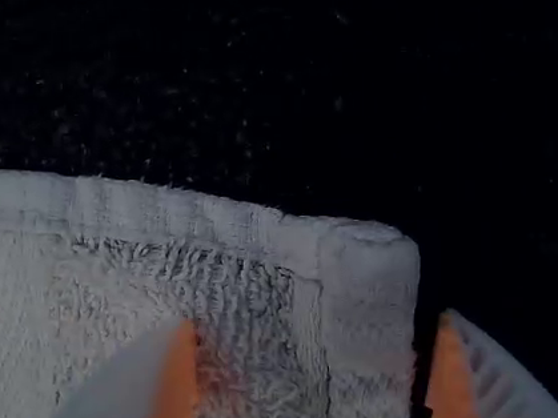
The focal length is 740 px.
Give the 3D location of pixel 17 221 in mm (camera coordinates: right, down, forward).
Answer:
(-47, 2, 126)

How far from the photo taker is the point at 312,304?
0.115 metres

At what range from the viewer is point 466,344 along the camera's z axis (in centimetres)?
10.6

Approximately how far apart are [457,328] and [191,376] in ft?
0.142

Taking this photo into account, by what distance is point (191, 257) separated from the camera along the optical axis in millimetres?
119

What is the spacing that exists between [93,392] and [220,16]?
60mm

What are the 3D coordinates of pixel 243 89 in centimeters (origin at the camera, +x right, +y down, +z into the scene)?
(-0.5, -1.8, 10.9)

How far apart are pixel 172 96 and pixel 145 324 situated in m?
0.039

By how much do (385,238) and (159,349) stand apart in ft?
0.128

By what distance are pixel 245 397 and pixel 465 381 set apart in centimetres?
3.7

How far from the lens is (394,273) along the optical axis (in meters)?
0.110

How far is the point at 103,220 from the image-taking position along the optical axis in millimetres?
122

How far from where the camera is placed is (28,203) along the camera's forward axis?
124mm

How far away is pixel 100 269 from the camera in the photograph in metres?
0.123

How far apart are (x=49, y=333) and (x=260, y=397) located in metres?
0.040

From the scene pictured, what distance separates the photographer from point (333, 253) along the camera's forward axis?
112mm

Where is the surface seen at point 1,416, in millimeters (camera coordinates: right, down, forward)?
(-55, 41, 131)

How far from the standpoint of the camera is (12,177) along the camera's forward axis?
0.403 feet
